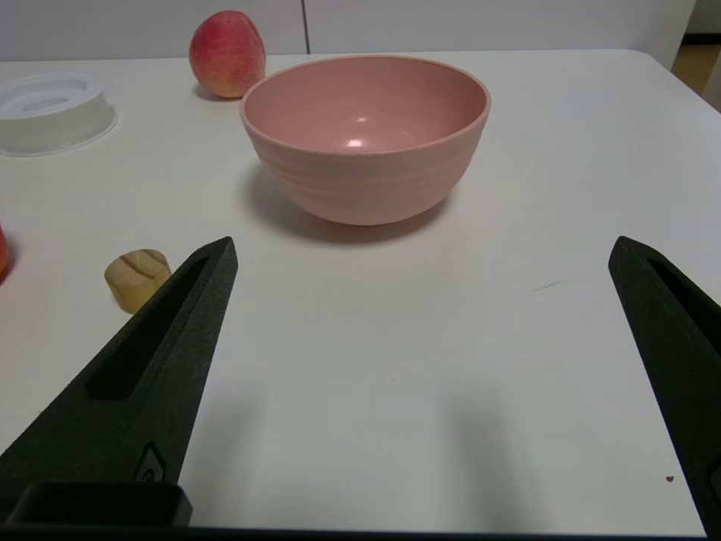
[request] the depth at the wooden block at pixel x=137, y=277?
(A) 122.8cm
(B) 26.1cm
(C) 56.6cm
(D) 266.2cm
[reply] B
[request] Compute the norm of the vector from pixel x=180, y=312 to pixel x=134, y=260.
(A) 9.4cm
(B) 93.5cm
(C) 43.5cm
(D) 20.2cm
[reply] D
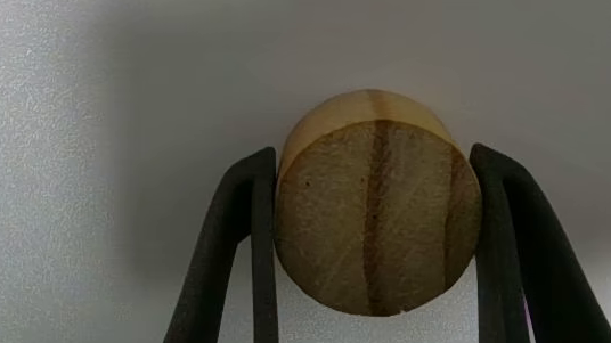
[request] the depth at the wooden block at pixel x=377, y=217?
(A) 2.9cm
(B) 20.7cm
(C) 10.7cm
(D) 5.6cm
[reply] C
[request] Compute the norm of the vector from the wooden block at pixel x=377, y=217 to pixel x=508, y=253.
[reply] 2.1cm.
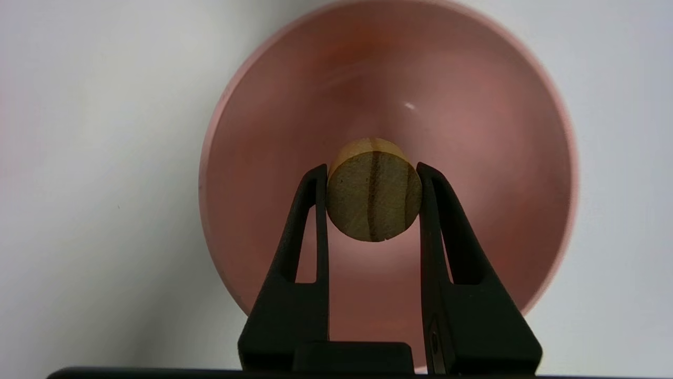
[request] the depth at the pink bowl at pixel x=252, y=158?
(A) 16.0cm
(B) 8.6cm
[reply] A
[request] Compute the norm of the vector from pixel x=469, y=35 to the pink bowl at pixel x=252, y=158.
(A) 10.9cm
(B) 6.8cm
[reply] A
